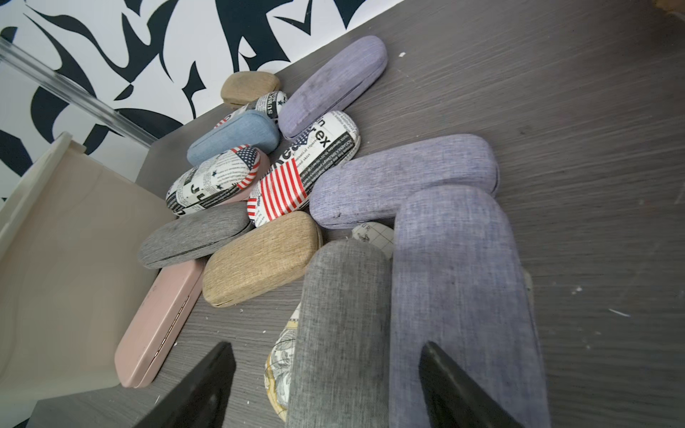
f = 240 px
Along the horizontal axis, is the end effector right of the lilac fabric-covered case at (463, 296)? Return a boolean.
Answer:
false
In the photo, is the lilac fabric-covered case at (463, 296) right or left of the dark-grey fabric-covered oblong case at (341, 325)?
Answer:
right
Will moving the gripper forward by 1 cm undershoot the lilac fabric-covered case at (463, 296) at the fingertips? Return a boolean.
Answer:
true
